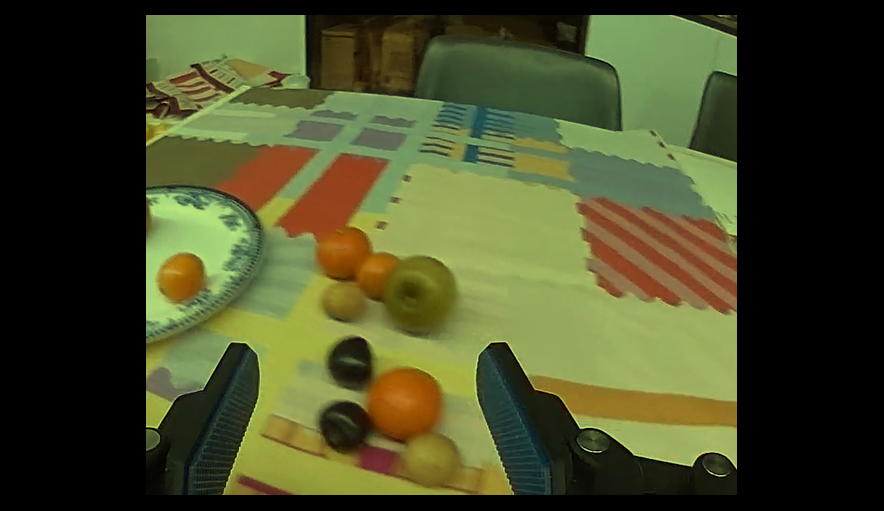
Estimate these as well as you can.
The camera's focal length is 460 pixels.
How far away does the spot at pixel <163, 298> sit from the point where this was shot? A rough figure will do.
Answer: 28 centimetres, roughly.
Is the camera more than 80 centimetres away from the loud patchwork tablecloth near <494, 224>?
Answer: no
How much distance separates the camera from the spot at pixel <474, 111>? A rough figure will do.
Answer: 70 centimetres, roughly.
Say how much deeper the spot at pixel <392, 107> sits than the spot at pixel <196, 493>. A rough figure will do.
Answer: 61 centimetres more distance.
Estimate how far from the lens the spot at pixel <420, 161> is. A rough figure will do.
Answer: 52 centimetres.
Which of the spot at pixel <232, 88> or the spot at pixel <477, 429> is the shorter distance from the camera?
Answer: The spot at pixel <477, 429> is nearer the lens.
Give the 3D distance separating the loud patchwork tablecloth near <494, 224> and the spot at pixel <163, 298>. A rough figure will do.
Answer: I'd say 29 centimetres.
